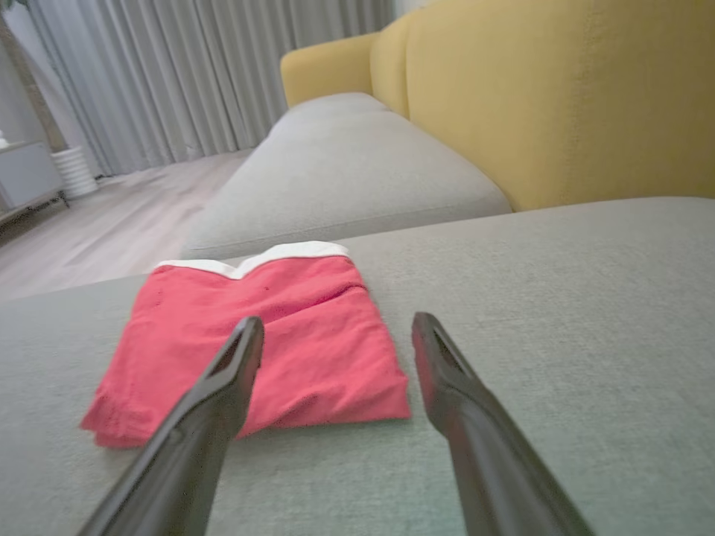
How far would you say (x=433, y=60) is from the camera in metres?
1.030

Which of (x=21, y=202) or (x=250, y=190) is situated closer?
(x=250, y=190)

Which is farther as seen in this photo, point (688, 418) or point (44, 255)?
point (44, 255)

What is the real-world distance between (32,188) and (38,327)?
2677 millimetres

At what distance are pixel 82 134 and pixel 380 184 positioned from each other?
385.8cm

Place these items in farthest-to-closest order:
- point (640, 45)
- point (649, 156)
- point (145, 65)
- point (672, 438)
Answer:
point (145, 65) → point (649, 156) → point (640, 45) → point (672, 438)

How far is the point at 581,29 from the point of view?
45.1 cm

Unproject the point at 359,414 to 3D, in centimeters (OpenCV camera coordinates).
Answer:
(0.1, 7.1, 17.3)

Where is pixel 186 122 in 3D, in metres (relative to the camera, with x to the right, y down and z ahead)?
(-1.559, -1.326, 3.352)

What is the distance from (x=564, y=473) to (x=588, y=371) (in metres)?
0.063

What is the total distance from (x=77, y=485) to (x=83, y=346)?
0.141m

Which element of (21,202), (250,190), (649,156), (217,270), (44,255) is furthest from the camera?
(21,202)

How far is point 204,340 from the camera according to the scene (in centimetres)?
20.4

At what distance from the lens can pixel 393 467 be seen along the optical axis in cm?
16.0

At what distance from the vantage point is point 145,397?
0.592 ft

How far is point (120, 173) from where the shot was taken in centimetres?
347.9

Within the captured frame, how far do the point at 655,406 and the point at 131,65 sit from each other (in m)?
4.016

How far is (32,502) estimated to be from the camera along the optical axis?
0.162 metres

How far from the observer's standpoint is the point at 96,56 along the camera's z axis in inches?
119.72

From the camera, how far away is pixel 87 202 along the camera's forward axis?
2.598m

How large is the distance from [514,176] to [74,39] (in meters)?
3.918

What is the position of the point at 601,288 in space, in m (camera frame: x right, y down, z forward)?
(0.164, 0.014, 0.257)
